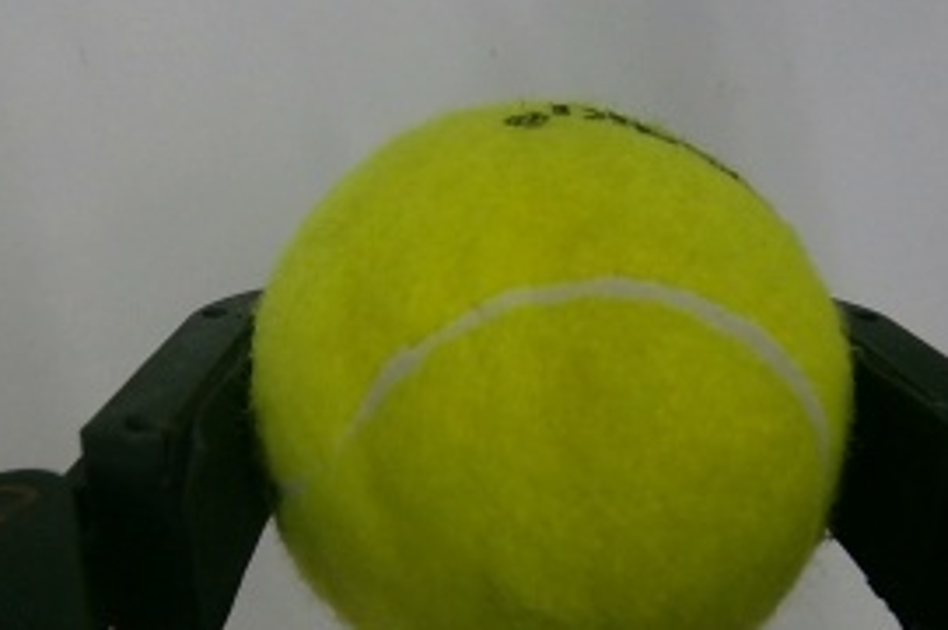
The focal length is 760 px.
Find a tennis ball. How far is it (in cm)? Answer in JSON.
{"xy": [554, 355], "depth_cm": 6.3}
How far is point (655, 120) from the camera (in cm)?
20.2
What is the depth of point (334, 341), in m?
0.069
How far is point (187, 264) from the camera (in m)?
0.182
